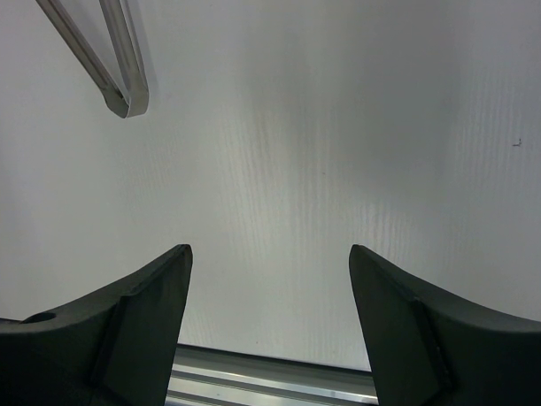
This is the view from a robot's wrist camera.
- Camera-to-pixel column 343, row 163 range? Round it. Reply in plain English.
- Pixel column 343, row 163 is at a depth of 24 cm.
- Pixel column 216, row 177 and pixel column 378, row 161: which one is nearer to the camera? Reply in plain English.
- Of pixel column 216, row 177 and pixel column 378, row 161, the camera is closer to pixel column 378, row 161.
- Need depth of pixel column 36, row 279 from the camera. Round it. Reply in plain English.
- Pixel column 36, row 279 appears at a camera distance of 37 cm.
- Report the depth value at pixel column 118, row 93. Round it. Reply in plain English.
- Pixel column 118, row 93 sits 26 cm from the camera.
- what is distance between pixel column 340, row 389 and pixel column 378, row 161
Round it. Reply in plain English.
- Straight-line distance, pixel column 340, row 389 to pixel column 378, row 161: 20 cm.
